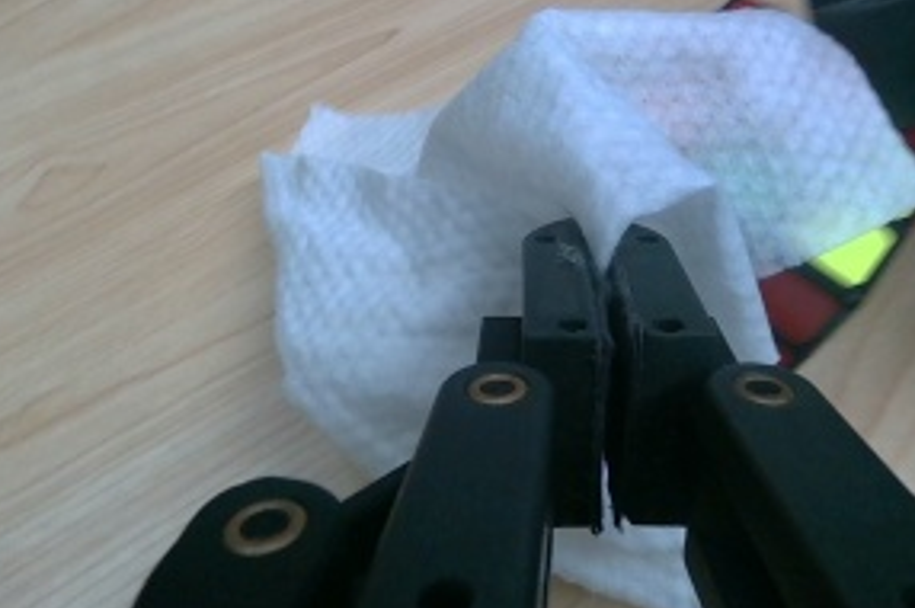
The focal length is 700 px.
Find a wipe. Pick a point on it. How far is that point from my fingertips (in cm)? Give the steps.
Where the fingertips would meet: at (583, 302), depth ≈ 11.4 cm
Wipe: at (692, 123), depth ≈ 12.2 cm
Forward = object depth - fingertip depth = 12.2 - 11.4 = 0.8 cm
Right of the fingertips ≈ 2.0 cm
Down from the fingertips ≈ -3.1 cm
Total distance = √(forward² + right² + down²) = √(0.8² + 2.0² + (-3.1)²) = 3.8 cm
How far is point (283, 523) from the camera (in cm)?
6.0
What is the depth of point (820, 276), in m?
0.112
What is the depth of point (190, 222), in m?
0.173
